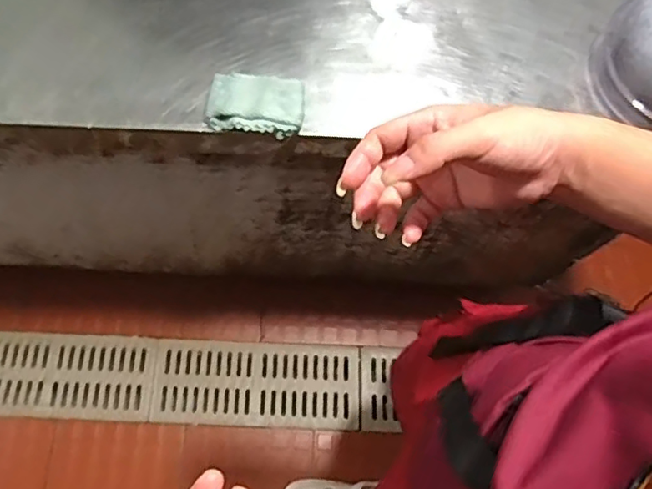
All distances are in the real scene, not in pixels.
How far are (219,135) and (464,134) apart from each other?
411 millimetres

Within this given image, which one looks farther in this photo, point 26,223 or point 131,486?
point 131,486

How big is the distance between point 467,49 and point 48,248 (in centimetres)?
88.9

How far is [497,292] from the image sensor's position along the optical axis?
1321 mm

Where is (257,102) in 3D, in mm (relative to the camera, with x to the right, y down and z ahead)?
(-85, -176, 694)

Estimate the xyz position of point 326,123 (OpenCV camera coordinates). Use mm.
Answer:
(0, -154, 722)

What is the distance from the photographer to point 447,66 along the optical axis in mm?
762

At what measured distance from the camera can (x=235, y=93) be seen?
0.70 metres

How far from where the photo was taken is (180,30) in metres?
0.76

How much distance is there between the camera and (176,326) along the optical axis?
1.42 meters

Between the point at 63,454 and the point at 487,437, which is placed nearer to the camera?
the point at 487,437

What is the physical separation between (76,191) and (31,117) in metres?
0.22

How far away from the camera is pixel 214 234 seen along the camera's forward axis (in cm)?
106.3

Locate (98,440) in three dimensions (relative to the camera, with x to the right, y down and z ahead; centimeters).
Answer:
(-53.6, 46.0, 129.1)

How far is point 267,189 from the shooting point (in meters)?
0.88

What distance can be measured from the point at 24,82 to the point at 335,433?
1.02 metres

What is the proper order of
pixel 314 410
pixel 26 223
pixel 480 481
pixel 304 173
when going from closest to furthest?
pixel 480 481, pixel 304 173, pixel 26 223, pixel 314 410

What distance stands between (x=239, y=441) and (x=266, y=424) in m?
0.07

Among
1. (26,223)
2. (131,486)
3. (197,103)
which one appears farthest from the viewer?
(131,486)

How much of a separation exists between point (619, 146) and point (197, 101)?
49.7 cm

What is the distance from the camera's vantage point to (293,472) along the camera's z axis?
1314mm

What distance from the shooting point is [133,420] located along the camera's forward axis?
131.8 cm

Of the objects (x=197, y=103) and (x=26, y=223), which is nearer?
(x=197, y=103)
